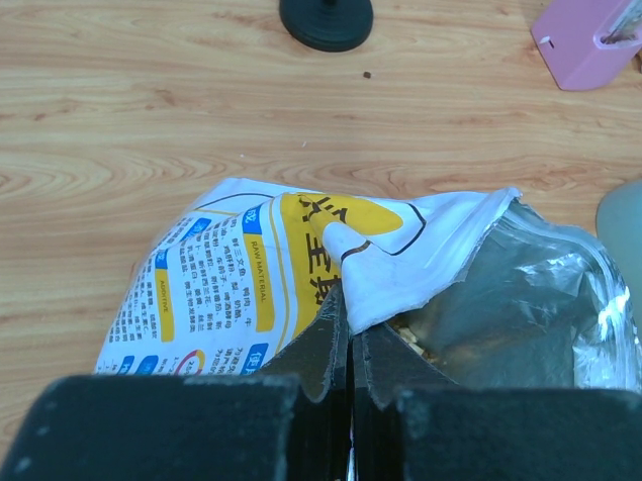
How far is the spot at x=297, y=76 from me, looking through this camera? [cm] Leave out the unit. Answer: 48.3
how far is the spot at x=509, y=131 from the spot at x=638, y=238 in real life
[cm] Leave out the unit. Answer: 18.2
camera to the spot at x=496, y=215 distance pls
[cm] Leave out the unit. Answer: 15.7
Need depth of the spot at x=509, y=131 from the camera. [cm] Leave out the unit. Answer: 49.9
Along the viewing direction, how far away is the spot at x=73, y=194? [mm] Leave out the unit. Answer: 407
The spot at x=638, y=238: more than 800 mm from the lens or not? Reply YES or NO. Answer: NO
